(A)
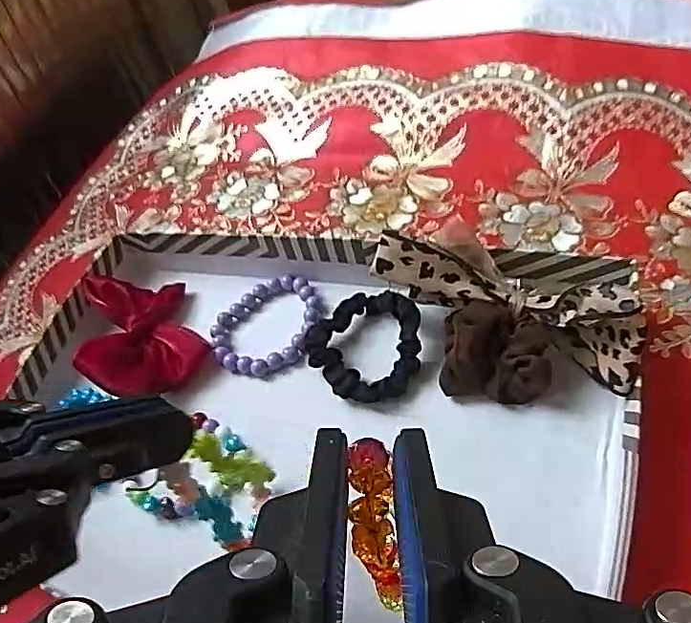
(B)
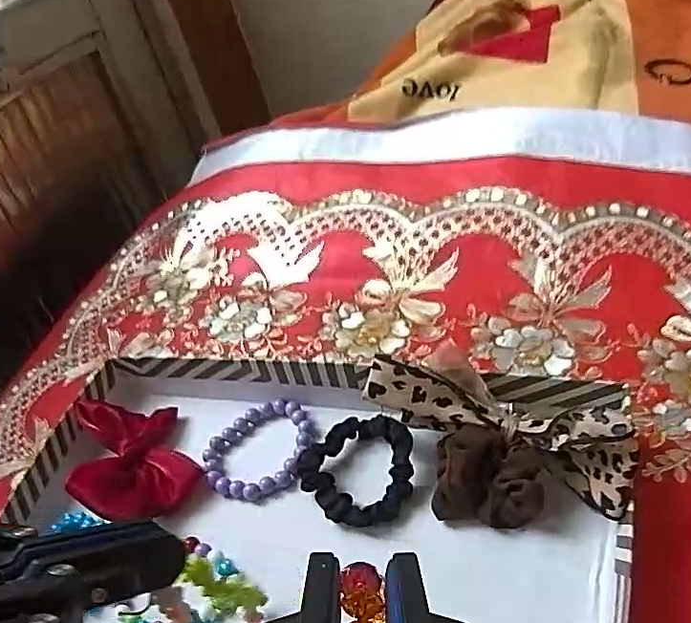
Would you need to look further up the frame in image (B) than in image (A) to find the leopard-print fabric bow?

no

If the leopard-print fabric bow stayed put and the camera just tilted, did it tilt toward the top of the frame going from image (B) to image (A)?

no

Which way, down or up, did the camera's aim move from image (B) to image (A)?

down

